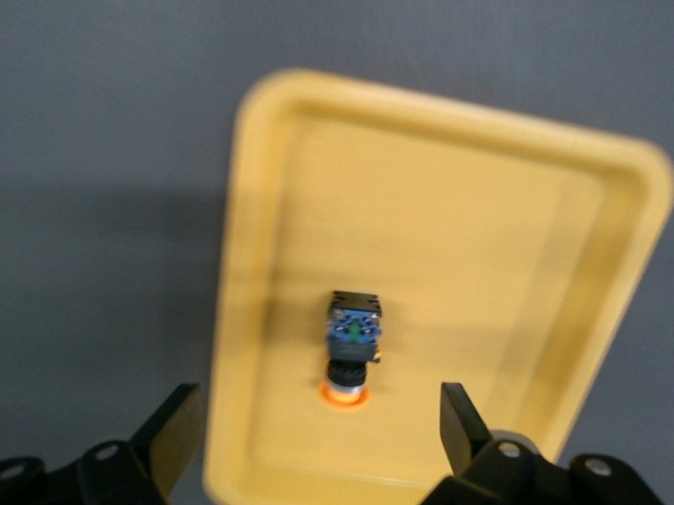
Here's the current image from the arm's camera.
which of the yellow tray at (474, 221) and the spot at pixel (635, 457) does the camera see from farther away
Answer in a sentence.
Of the yellow tray at (474, 221) and the spot at pixel (635, 457), the more remote from the camera is the spot at pixel (635, 457).

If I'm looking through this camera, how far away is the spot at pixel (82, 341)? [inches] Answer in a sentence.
The spot at pixel (82, 341) is at a depth of 11.9 in.

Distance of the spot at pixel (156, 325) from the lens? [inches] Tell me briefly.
The spot at pixel (156, 325) sits 11.7 in from the camera.

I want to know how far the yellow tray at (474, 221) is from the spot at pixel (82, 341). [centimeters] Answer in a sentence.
A straight line from the yellow tray at (474, 221) to the spot at pixel (82, 341) would be 29.8 cm long.

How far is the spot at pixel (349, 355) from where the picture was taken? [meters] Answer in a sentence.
The distance between the lens and the spot at pixel (349, 355) is 0.269 m.

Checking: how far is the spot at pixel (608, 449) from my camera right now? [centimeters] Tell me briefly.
The spot at pixel (608, 449) sits 34.2 cm from the camera.

